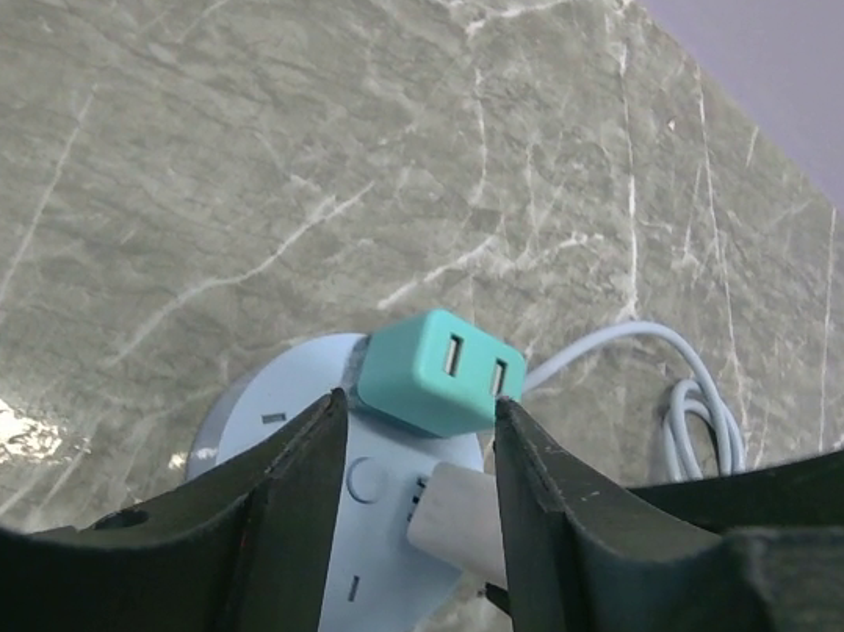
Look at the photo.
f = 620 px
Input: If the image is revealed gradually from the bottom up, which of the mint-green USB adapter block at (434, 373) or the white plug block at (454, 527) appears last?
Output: The mint-green USB adapter block
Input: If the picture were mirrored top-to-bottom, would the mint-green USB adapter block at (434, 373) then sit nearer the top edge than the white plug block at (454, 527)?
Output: No
